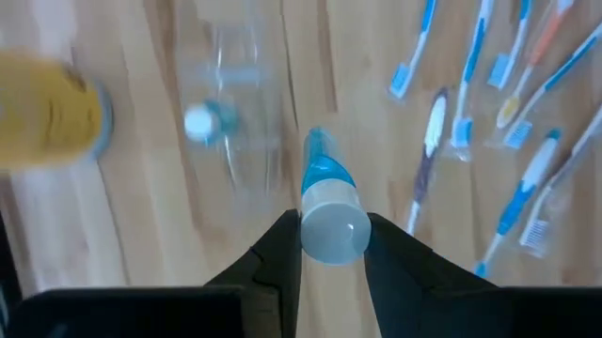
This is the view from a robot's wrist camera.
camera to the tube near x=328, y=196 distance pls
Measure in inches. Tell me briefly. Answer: The estimated depth of the tube near x=328, y=196 from the camera is 3.6in.
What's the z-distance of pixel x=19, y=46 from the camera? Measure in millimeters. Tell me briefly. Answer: In camera coordinates, pixel x=19, y=46 has a depth of 327mm.
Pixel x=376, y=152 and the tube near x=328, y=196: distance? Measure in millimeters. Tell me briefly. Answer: Straight-line distance, pixel x=376, y=152 to the tube near x=328, y=196: 240mm.
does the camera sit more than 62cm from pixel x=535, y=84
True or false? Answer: false
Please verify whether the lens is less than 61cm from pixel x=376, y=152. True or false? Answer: true
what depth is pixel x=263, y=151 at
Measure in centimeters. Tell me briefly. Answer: Pixel x=263, y=151 sits 32.8cm from the camera.
